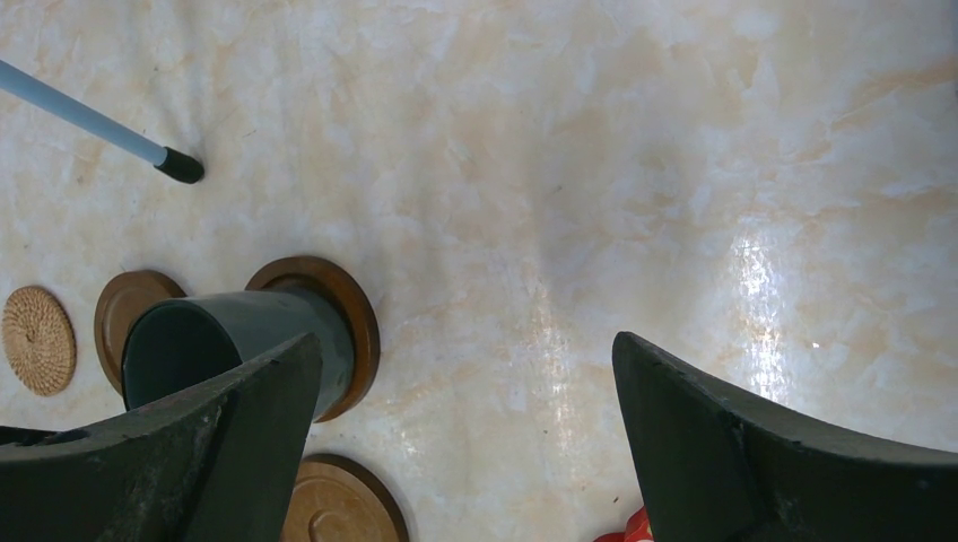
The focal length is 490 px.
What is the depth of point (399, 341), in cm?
30.1
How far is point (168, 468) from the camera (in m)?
0.073
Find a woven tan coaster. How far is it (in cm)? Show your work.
Pixel: (37, 330)
Opposite edges: (27, 286), (49, 395)
Apparent span = √((49 − 27)² + (395 − 286)²) = 111 px
Real span ≈ 9.9 cm
Distance = focal length × real span ÷ apparent span = 490 × 9.9 ÷ 111 = 43.7 cm
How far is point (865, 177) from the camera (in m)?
0.207
